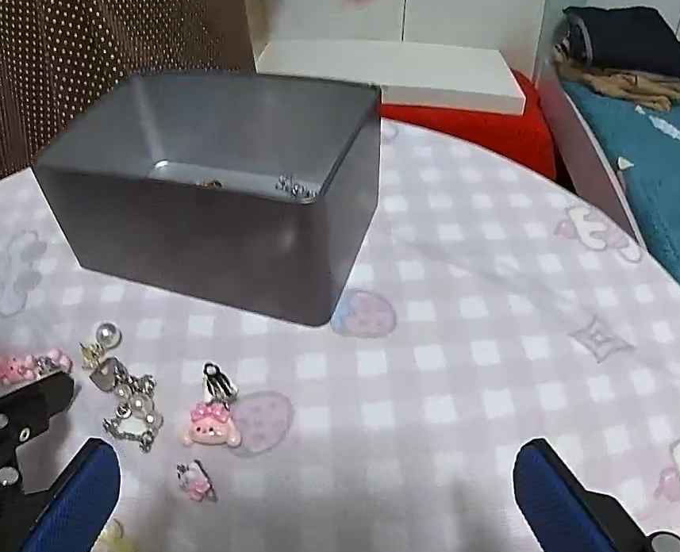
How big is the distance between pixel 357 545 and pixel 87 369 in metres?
0.14

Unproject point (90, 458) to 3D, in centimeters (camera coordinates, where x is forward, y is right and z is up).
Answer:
(9.3, -5.5, -4.0)

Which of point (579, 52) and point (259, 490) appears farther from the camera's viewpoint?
point (579, 52)

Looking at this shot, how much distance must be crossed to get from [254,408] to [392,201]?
0.14 meters

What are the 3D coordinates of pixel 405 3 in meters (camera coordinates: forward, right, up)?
(1.139, 0.176, 0.716)

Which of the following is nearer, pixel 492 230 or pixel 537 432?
pixel 537 432

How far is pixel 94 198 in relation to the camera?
0.19 metres

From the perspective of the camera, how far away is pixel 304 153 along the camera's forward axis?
25.7cm

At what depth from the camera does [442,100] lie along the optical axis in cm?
102.3

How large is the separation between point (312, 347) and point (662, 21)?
1.25m

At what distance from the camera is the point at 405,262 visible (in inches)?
9.19

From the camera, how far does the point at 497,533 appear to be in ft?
0.48

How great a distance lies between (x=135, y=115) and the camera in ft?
0.83

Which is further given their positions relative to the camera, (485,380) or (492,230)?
(492,230)

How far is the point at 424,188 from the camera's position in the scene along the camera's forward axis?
10.66 inches

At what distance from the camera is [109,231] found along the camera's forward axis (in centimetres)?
20.3

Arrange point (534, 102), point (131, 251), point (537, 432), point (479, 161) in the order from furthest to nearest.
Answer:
point (534, 102) → point (479, 161) → point (131, 251) → point (537, 432)

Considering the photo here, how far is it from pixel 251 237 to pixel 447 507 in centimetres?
12.0

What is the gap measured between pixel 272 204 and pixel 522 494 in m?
0.12

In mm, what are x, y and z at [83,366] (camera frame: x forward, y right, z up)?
(193, -113, -39)

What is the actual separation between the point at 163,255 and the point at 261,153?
9.2 cm

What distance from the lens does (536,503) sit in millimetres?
94

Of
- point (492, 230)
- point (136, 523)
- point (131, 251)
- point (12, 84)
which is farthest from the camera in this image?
point (12, 84)
